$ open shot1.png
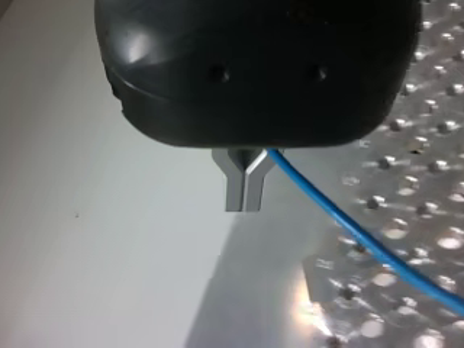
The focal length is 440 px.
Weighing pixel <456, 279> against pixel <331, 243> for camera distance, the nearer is pixel <456, 279>.
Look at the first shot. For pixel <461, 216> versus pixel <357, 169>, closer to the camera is pixel <461, 216>.
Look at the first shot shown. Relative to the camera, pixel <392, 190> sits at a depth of 19.2 centimetres.
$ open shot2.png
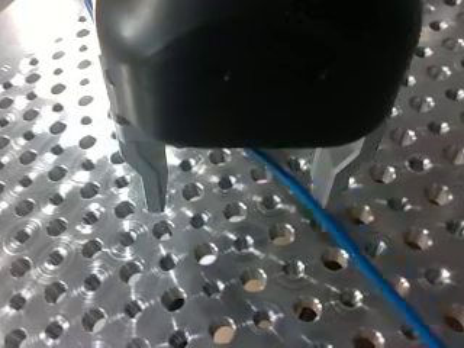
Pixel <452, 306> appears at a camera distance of 13.9 centimetres.
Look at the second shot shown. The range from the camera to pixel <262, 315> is 14.5 centimetres.
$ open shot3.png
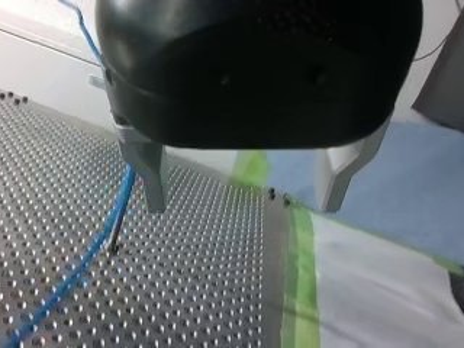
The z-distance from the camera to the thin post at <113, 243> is 46.3 centimetres.
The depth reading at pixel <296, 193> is 103.2 centimetres.
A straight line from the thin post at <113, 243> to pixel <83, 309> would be 10.8 centimetres long.
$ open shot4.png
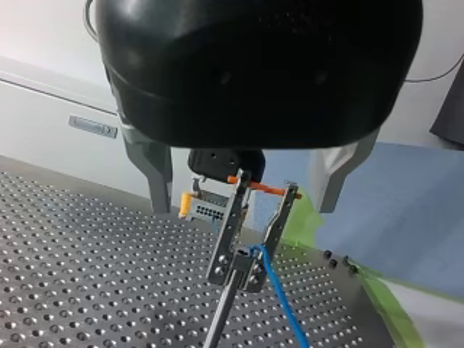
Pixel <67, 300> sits 34.8 centimetres from the camera.
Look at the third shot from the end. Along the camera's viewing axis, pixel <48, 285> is 16.1 centimetres out.
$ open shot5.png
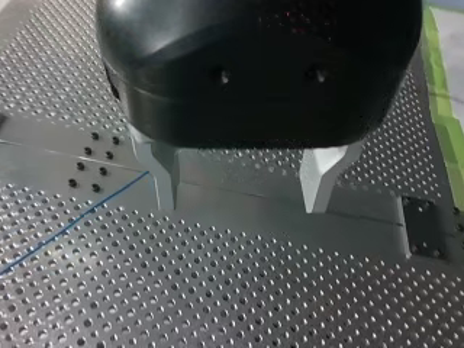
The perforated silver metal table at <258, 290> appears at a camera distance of 51.0 centimetres.
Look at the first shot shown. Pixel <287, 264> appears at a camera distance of 19.3 centimetres.
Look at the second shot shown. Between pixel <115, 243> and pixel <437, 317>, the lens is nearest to pixel <437, 317>.
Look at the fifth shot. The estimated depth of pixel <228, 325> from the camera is 47.6 centimetres.
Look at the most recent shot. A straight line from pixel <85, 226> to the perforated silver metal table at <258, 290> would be 22.0 centimetres long.
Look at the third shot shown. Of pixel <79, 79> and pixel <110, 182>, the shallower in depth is pixel <110, 182>.
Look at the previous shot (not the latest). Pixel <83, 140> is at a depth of 107.1 centimetres.
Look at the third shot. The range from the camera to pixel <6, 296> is 34.4 centimetres.
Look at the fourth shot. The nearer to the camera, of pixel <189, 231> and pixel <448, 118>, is pixel <189, 231>.
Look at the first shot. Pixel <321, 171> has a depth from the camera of 21.1 centimetres.
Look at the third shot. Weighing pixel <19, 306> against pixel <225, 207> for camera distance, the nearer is pixel <19, 306>.
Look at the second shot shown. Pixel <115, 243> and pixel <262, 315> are 6.3 centimetres apart.
